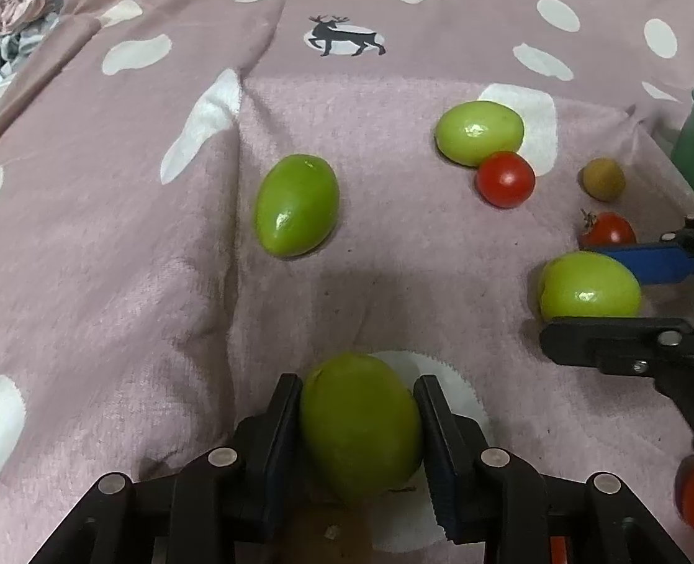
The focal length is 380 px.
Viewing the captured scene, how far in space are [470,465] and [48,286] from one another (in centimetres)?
18.5

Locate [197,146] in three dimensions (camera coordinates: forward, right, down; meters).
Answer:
(0.155, -0.067, -0.060)

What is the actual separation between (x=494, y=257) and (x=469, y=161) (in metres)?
0.06

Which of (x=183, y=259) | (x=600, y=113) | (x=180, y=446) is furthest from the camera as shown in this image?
(x=600, y=113)

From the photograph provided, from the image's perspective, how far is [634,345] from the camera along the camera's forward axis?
90mm

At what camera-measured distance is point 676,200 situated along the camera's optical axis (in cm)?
16.8

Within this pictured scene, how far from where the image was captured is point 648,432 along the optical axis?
0.12 meters

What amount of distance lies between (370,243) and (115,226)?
123 mm

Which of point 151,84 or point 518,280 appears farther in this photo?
point 151,84

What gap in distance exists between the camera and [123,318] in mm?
116

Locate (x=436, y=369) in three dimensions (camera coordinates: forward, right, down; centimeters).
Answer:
(13.5, 3.3, 3.2)

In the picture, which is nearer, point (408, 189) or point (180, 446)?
point (180, 446)

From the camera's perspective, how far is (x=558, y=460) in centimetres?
11.5

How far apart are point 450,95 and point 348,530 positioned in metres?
0.21

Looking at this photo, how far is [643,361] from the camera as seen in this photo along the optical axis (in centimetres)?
8.5

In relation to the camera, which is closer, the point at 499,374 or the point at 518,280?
the point at 499,374

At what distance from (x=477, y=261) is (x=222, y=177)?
0.376ft

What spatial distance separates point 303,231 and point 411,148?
0.307ft

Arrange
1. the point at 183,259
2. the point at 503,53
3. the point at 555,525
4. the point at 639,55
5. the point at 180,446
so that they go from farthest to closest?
the point at 639,55 → the point at 503,53 → the point at 183,259 → the point at 180,446 → the point at 555,525

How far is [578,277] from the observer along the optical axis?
0.415 ft

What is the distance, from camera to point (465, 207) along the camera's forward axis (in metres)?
0.18

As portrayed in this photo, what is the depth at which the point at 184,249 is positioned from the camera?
0.12m

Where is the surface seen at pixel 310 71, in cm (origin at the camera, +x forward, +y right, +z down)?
(23.2, -2.6, -14.3)
